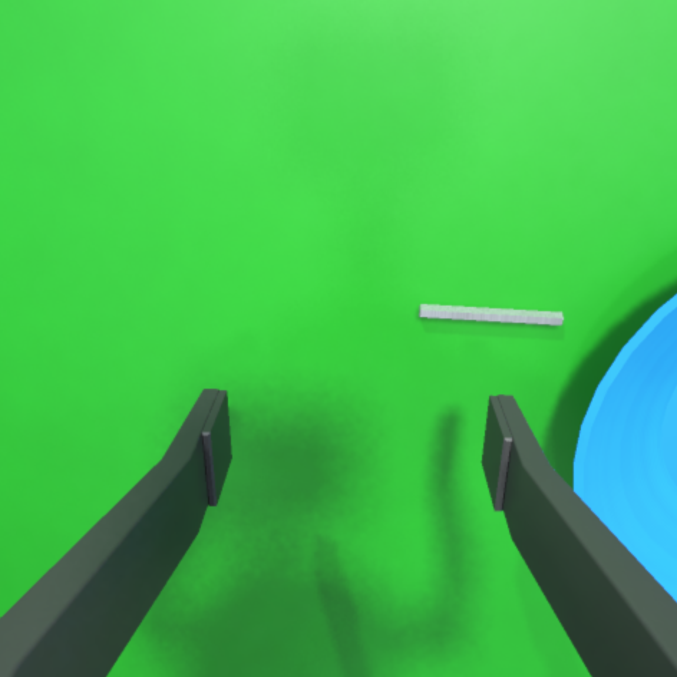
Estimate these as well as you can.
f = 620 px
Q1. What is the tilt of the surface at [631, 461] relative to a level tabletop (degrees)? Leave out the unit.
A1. 32

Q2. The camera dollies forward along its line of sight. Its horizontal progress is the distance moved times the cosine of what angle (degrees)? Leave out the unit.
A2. 64

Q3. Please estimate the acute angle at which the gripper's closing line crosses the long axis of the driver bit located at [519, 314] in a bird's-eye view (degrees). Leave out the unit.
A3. 1

